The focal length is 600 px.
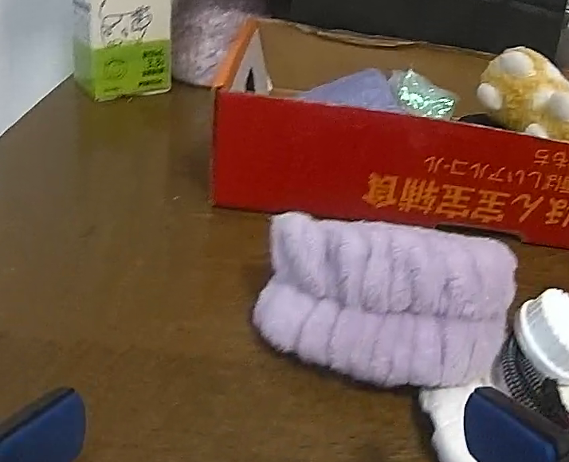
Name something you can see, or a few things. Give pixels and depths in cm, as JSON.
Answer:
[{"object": "purple cloth", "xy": [355, 87], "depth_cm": 42.8}, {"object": "fluffy lilac headband", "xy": [382, 297], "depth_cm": 21.3}, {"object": "white facial brush", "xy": [553, 342], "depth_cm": 21.0}, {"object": "shiny green packet", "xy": [422, 89], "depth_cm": 41.8}, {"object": "yellow plush toy", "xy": [537, 97], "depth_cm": 35.8}, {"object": "red cardboard box", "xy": [438, 185], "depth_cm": 32.5}]

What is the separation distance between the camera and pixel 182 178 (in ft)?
1.219

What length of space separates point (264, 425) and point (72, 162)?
9.63 inches

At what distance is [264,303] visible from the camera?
0.236m

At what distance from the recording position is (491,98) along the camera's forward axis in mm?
383

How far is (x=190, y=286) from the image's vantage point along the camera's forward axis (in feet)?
0.904

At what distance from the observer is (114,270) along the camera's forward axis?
28.0cm

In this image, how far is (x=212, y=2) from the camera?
0.498 meters

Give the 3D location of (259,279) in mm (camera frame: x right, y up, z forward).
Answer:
(-12, -23, 286)

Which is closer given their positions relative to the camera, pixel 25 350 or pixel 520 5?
pixel 25 350

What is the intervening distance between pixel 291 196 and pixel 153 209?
3.11 inches

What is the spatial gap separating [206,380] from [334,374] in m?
0.051

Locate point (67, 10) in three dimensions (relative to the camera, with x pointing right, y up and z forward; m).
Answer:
(-0.243, 0.249, 0.607)

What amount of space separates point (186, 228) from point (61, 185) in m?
0.093

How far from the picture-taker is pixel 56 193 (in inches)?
13.42

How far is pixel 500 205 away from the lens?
32.9 cm

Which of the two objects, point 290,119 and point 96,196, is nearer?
point 290,119

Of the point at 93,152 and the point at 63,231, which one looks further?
the point at 93,152
